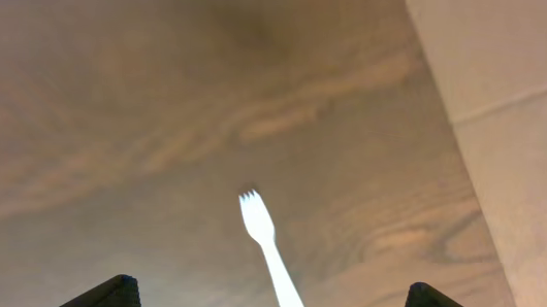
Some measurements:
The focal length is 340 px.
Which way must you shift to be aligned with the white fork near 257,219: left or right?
left
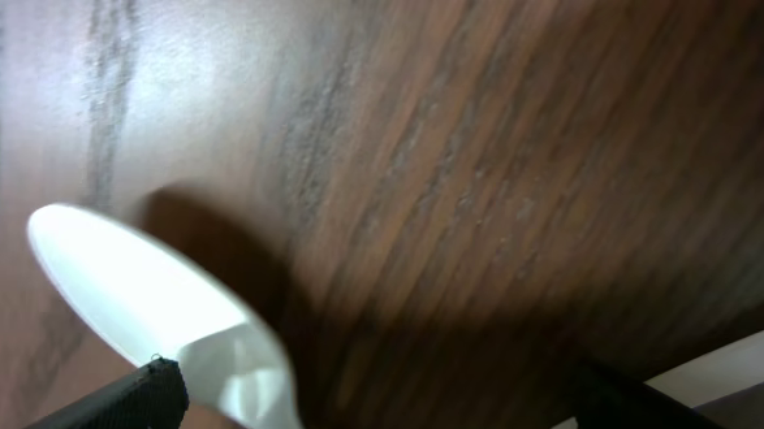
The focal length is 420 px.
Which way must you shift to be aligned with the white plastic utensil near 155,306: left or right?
left
